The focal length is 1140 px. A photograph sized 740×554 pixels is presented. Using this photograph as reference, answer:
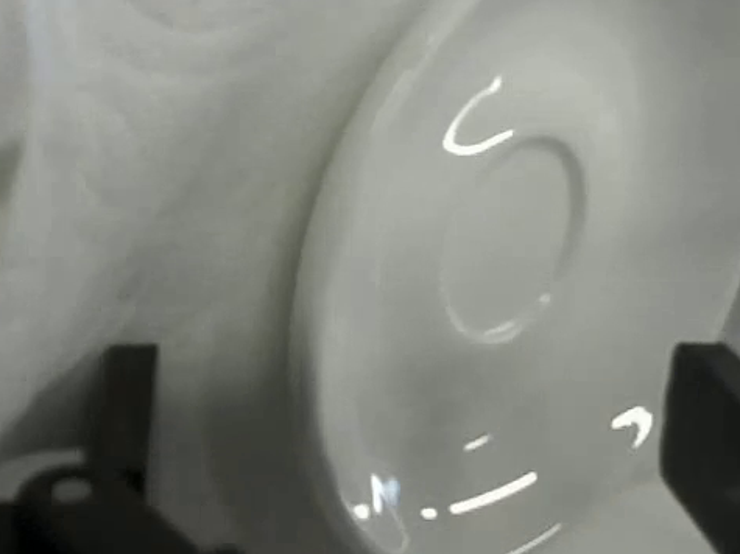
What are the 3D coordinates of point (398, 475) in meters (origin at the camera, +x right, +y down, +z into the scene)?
(0.004, 0.034, 0.197)

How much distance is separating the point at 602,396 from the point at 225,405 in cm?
9.0

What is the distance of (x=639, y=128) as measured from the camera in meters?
0.215

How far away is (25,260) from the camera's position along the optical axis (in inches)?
5.35

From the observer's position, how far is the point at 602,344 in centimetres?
22.9

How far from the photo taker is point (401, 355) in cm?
19.0

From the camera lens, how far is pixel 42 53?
128 mm

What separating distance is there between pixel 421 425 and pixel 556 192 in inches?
1.88

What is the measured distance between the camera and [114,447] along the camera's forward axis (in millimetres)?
128

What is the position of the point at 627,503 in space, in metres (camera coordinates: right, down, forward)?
(0.059, 0.053, 0.281)

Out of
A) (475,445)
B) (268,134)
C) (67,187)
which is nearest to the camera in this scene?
(67,187)

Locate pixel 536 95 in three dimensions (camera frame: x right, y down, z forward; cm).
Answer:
(2.7, -3.0, 19.5)

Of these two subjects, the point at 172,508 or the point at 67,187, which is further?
the point at 172,508

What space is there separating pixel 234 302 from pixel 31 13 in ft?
0.179

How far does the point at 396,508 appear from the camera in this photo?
0.195m

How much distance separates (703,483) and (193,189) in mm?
80

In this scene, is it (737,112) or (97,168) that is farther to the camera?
(737,112)

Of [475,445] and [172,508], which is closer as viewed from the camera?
[172,508]

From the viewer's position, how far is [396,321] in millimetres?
187

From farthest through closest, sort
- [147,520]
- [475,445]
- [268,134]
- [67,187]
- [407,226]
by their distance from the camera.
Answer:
[475,445] → [407,226] → [268,134] → [67,187] → [147,520]

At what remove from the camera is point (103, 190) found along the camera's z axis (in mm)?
141

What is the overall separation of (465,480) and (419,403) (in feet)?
0.070

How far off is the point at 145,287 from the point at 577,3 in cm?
8.5
